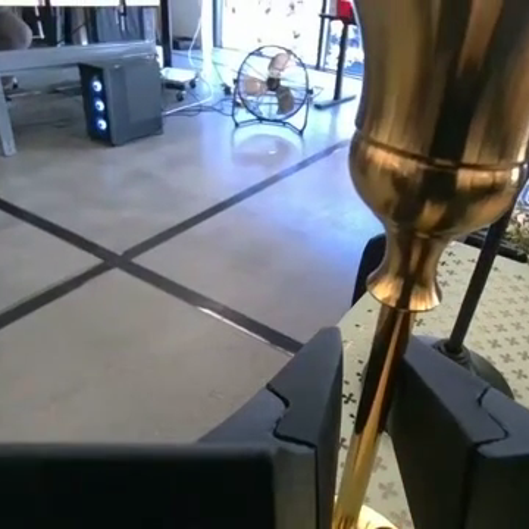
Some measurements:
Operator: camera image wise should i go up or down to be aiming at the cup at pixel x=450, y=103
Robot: up
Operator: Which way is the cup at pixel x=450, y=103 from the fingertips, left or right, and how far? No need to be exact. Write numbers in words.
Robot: right: six millimetres
